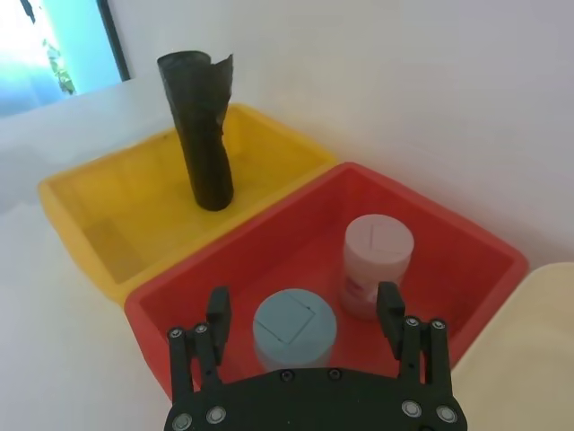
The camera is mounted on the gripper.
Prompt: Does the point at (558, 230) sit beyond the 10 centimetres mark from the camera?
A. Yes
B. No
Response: A.

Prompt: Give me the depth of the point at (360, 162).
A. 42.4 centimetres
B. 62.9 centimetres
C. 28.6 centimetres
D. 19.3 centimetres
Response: A.

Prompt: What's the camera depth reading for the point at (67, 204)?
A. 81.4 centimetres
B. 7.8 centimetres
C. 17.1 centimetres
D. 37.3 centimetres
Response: D.

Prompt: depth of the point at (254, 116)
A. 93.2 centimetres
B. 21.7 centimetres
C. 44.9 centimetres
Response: C.

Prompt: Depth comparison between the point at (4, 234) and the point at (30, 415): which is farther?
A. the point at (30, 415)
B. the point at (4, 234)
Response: B.

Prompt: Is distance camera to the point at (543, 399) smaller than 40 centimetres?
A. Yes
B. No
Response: A.

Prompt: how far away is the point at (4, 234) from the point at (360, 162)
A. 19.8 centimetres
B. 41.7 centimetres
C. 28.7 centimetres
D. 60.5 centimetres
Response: B.

